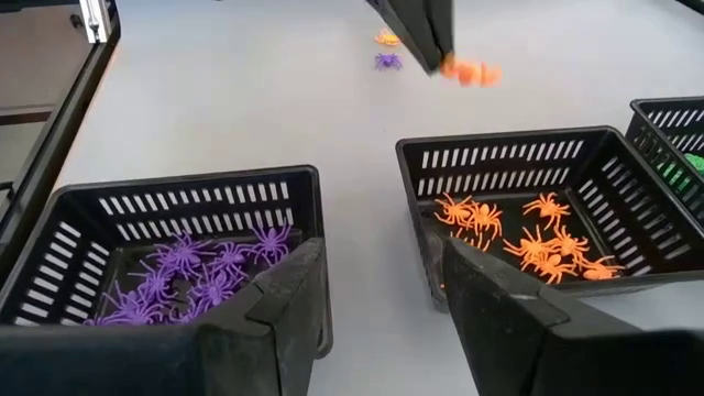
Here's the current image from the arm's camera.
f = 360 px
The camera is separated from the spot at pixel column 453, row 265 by 3.8 inches.
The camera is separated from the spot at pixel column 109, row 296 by 8.8 inches.
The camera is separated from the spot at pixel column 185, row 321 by 8.3 inches.
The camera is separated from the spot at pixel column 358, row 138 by 12.5 inches.
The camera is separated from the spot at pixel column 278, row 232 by 9.7 inches.
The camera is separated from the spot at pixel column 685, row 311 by 8.7 inches.
